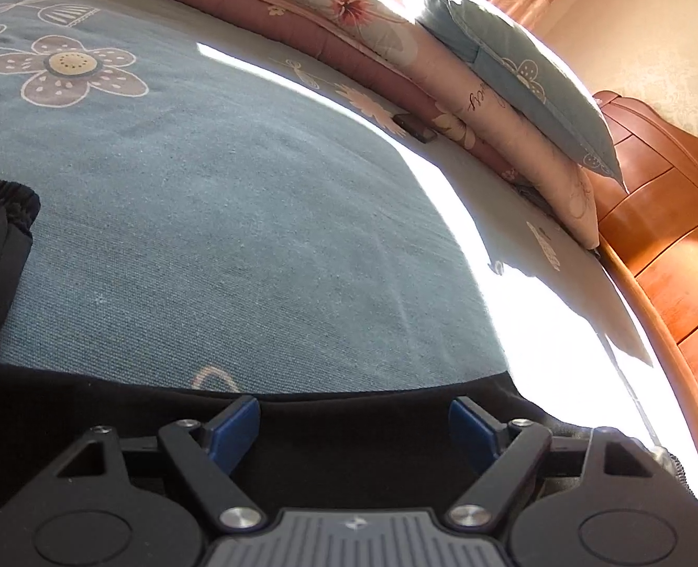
From where the picture was taken, the spot at pixel (x=170, y=379) is about 142 millimeters away.
distance from the spot at pixel (x=170, y=379) to the spot at pixel (x=515, y=98) is roughly 885 millimeters
The spot at pixel (x=220, y=211) sits 231 millimeters from the camera.
The spot at pixel (x=681, y=242) sits 832 millimeters from the camera.
As far as I can tell, the spot at pixel (x=515, y=98) is 755 millimeters from the camera.
In camera coordinates, the spot at pixel (x=490, y=271) has a depth of 420 millimeters.
